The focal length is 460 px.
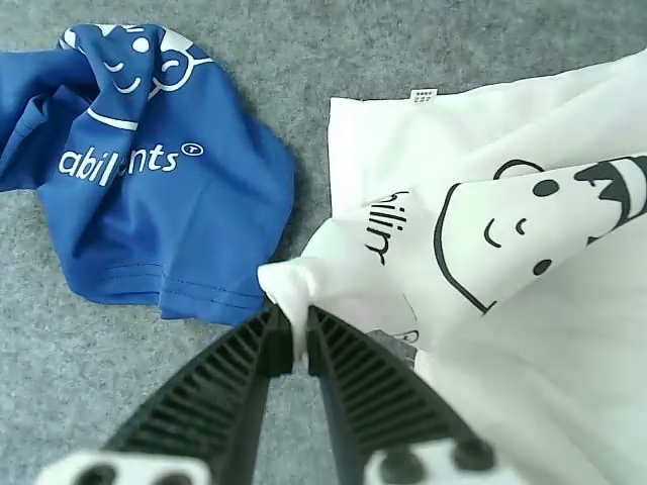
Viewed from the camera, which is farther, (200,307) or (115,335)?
(115,335)

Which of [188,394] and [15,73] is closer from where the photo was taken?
[188,394]

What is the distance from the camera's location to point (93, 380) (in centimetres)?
26.9

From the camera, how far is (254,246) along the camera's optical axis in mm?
235

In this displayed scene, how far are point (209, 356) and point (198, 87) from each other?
0.208m

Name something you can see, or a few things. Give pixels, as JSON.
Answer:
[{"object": "white shirt", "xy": [506, 363]}]

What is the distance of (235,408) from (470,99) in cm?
21.7

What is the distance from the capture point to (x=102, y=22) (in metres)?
0.311

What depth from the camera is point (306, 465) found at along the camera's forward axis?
246 millimetres

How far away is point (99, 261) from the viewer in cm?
26.0

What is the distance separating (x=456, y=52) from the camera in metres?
0.275

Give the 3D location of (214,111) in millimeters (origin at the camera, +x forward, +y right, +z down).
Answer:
(265, -62, -77)

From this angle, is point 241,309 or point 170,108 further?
point 170,108

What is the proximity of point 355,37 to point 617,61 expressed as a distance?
151mm

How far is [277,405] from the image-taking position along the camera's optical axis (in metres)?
0.253

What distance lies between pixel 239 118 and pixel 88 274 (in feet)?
0.403

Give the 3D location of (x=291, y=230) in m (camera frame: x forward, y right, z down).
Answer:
(0.269, -0.018, -0.008)

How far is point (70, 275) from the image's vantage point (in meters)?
0.255
